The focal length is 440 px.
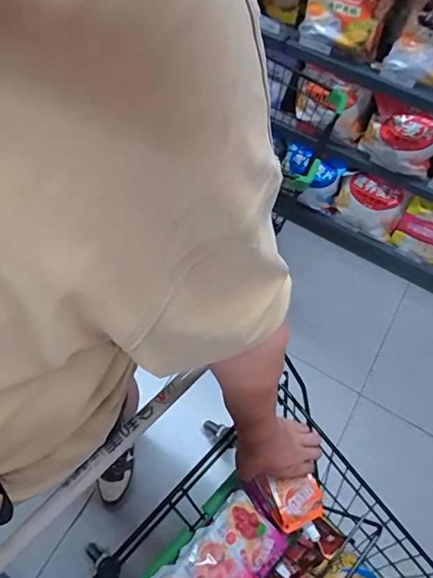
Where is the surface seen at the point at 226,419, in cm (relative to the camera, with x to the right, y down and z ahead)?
(3.3, 42.8, 146.1)

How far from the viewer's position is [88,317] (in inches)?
11.17

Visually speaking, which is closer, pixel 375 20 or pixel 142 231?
pixel 142 231

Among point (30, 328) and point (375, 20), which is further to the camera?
point (375, 20)

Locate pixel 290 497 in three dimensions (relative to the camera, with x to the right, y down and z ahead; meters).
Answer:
(0.121, 0.344, 0.742)

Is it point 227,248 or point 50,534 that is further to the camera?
point 50,534

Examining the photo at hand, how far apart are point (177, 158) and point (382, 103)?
1426mm

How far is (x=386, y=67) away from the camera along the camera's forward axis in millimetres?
1301

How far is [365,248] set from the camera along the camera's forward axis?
1.892 m

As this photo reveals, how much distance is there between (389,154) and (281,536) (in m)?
1.216

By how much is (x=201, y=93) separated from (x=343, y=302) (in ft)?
6.249

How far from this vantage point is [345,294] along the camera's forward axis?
1.995m

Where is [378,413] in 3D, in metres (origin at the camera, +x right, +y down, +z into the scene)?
(0.603, 0.463, 1.682)

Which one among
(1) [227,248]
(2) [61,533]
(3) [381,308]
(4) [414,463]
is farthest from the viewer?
(3) [381,308]

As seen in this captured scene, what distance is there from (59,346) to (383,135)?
141.1 cm

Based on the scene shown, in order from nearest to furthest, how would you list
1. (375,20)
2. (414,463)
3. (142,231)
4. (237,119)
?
(237,119) < (142,231) < (375,20) < (414,463)

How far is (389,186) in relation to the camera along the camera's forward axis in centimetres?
163.8

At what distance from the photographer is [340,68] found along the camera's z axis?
4.404 ft

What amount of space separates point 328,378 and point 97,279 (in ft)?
5.487

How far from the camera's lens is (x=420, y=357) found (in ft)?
6.034

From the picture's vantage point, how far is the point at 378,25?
1239 millimetres

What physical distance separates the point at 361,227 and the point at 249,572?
1.405 meters

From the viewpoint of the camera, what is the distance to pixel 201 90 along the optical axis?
194 millimetres
